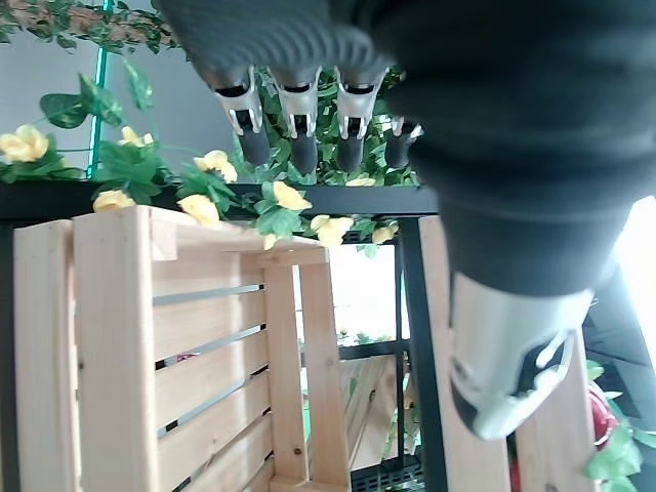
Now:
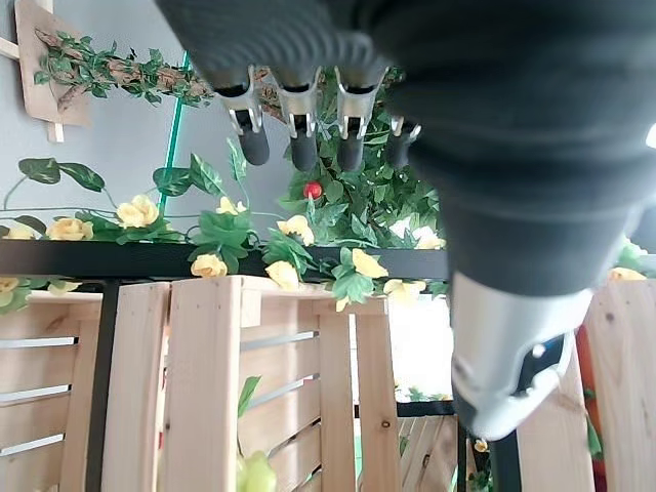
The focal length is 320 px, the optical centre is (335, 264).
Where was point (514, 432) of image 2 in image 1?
[428, 344]
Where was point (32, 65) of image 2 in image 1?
out of view
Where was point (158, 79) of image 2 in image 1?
[70, 20]
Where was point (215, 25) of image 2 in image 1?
on the gripper
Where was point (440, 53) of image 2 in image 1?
on the gripper
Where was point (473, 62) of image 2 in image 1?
on the gripper
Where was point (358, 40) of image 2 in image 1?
on the gripper
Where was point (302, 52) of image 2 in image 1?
on the gripper
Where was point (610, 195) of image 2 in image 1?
on the gripper
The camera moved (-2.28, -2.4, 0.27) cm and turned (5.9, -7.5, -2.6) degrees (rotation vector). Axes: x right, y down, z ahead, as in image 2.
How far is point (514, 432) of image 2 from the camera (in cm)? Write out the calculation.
Match in image 1: (428, 344)
Lens distortion: small
Without the rotation = (428, 344) rotated by (-5.9, 7.5, 2.6) degrees = (475, 391)
Disparity in y = 391 - 432 = -41 px
Pixels from centre = 391 - 264 = 127 px
Depth = (focal length * move down - pixels from centre * move ahead) / disparity = (320 * (-2.4) - 127 * 0.27) / (-41) = (-768 - 34.29) / (-41) = -802.29 / (-41) = 19.6 cm
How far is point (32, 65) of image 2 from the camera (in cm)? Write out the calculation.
Match in image 1: out of view, so can't triangulate
Estimated depth: about 109.5 cm
